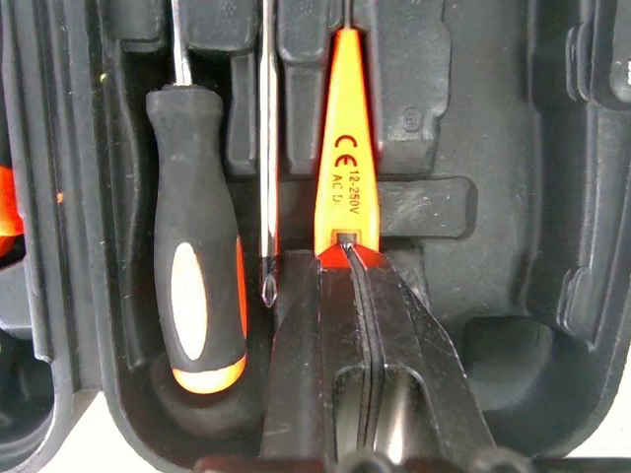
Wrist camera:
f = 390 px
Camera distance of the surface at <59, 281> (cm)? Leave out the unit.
9.1
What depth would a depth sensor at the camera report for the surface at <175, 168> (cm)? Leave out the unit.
9.4
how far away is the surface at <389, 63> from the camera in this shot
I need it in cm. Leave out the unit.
9.2
